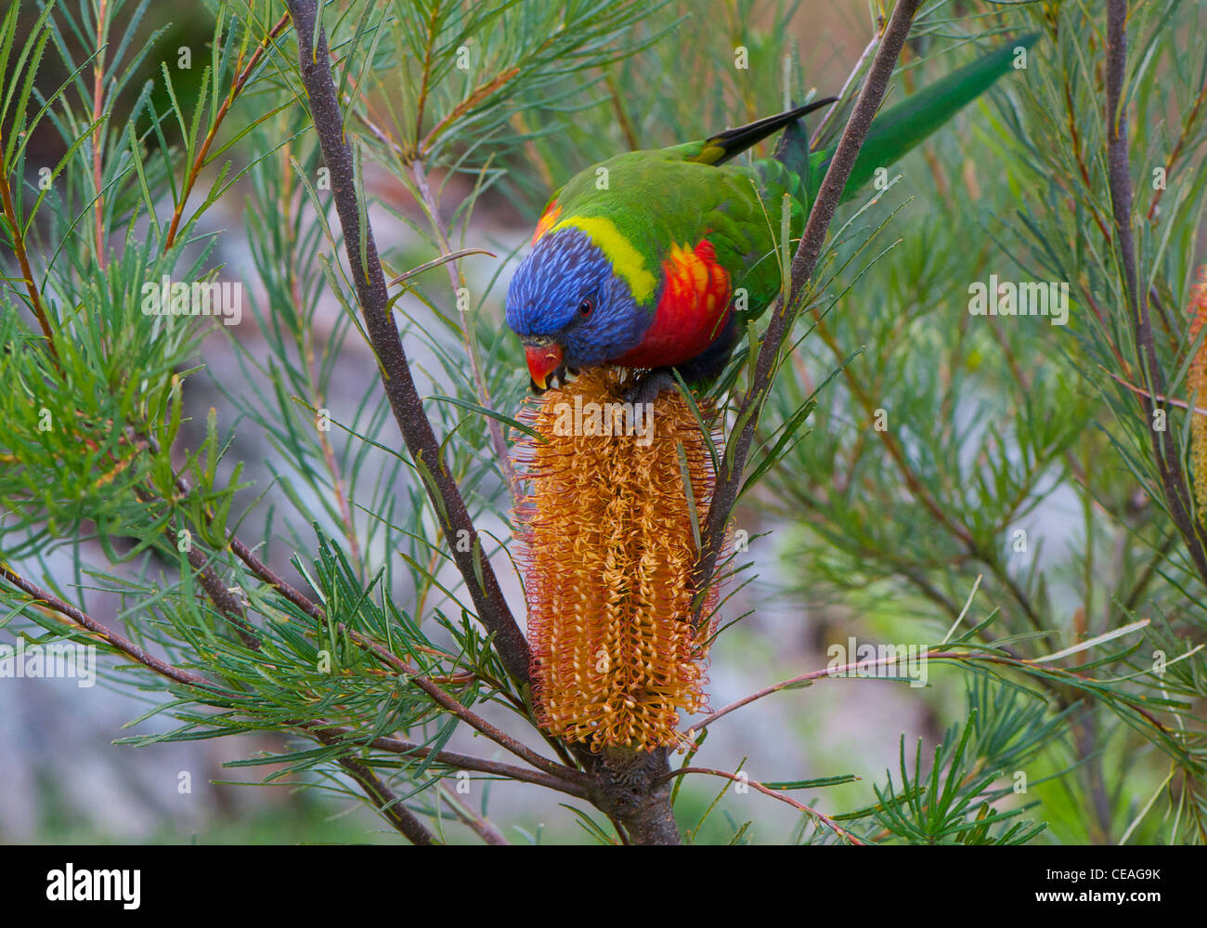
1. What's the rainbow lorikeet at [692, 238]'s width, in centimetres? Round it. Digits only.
9
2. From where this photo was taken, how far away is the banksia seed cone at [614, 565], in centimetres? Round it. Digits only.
46
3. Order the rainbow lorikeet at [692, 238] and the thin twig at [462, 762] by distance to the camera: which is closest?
thin twig
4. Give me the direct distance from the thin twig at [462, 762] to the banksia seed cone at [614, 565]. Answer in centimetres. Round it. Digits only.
8
